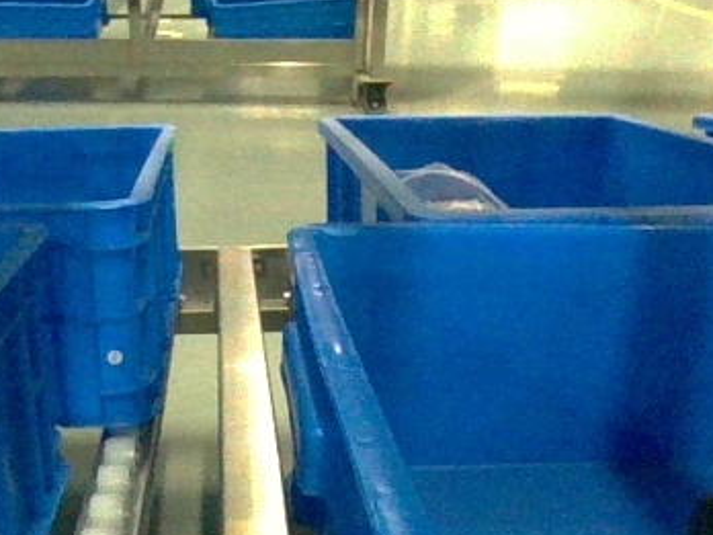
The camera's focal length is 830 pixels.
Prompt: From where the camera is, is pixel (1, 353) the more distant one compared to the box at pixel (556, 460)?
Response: no

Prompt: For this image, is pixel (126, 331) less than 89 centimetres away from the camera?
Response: yes

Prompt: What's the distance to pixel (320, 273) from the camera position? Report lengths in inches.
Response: approximately 16.0 inches

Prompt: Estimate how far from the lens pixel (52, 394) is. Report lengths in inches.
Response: approximately 21.1 inches

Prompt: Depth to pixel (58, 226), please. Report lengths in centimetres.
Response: approximately 51.9 centimetres

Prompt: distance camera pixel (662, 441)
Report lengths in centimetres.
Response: approximately 55.8 centimetres

